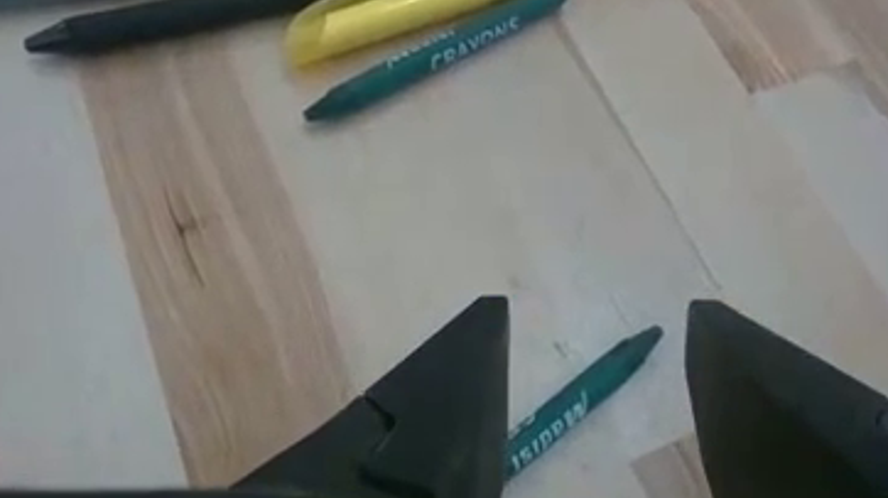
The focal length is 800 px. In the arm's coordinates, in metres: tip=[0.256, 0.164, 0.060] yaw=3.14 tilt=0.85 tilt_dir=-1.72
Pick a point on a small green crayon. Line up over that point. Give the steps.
Small green crayon: at (575, 406)
Where the gripper would land: (513, 441)
Gap right in the image ~ 0.013 m
Gap up in the image ~ 0.007 m
Image right, in the arm's axes = (cos(yaw), sin(yaw)) = (cos(3.14), sin(3.14)) = (-1.000, 0.002)
Image up, in the arm's axes = (-sin(yaw), cos(yaw)) = (-0.002, -1.000)
Move = gap right * image right + gap up * image up = 0.013 * (-1.000, 0.002) + 0.007 * (-0.002, -1.000) = (-0.013, -0.007) m
Target = tip + move = (0.256, 0.164) + (-0.013, -0.007) = (0.243, 0.157) m
Length of the move = sqrt((-0.013)**2 + (-0.007)**2) = 0.015 m
Lined up to begin with (within 0.02 m)? 0.015 < 0.02, so yes
